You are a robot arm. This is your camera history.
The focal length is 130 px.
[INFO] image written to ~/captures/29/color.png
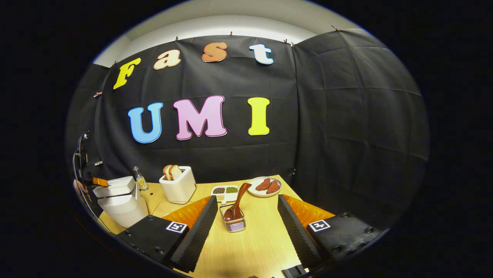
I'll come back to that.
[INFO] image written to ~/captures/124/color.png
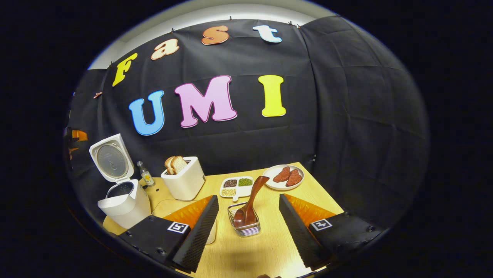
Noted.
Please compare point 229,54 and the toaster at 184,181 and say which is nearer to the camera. the toaster at 184,181
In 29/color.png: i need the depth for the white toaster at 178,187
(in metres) ~0.471 meters
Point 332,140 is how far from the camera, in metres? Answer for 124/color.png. ~0.702 meters
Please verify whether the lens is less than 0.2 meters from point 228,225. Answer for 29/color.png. no
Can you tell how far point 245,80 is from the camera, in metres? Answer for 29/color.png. ~0.789 meters
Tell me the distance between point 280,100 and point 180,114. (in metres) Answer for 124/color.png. ~0.626 meters
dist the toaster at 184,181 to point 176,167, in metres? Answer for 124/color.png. ~0.080 meters
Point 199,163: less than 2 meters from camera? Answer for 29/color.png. yes
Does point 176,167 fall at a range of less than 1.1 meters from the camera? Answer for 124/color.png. yes
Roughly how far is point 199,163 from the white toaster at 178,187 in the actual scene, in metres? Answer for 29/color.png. ~0.333 meters
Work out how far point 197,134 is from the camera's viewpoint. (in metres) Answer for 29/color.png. ~0.765 meters
